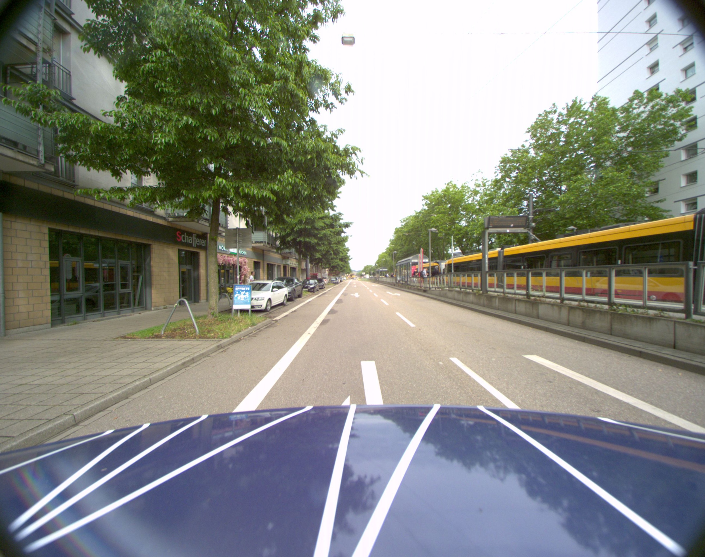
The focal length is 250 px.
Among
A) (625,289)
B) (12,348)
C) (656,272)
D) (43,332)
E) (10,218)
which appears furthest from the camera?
(625,289)

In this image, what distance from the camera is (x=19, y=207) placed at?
6.54 meters

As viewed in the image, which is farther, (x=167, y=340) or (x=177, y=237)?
(x=177, y=237)

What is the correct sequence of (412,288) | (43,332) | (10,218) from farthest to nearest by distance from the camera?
1. (412,288)
2. (43,332)
3. (10,218)

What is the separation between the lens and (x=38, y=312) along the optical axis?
7.02m

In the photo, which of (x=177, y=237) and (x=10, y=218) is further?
(x=177, y=237)

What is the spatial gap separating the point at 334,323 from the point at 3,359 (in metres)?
7.64

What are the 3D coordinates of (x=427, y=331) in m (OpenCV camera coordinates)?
(2.16, 1.48, 7.26)

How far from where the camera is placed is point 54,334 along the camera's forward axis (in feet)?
23.3

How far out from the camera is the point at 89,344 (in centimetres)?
608

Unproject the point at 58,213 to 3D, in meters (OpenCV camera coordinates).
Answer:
(-8.77, -2.00, 7.34)

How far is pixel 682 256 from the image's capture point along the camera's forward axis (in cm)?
835

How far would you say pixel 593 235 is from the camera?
11.6 meters

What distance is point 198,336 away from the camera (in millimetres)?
6878

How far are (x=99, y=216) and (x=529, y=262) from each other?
24.5m

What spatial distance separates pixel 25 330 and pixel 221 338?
534 cm

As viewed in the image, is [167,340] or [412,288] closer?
[167,340]

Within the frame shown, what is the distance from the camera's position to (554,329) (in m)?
6.39

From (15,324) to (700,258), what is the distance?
66.3 ft

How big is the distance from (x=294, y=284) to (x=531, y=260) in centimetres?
1780

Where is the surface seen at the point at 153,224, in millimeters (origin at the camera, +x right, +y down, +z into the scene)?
(-8960, -2524, 11061)

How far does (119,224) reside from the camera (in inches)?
366

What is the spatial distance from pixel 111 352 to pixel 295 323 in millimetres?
5012
